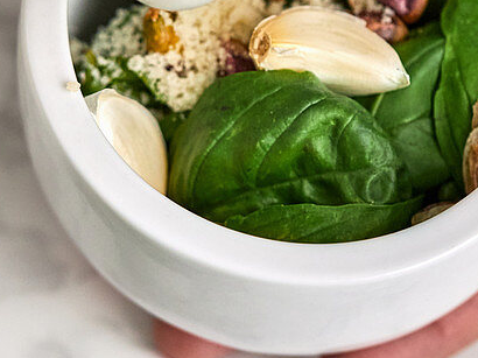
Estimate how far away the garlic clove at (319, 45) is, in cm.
45.4
